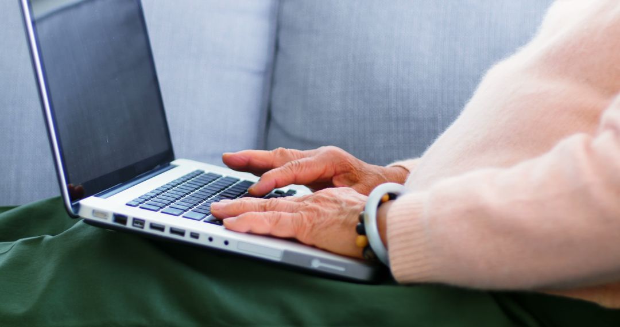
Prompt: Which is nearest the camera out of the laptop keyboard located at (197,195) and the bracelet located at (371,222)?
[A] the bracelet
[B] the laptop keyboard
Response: [A]

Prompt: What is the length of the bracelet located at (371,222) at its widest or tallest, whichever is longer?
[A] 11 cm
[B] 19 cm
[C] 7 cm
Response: [C]

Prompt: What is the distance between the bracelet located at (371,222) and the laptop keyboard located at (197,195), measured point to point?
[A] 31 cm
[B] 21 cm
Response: [B]

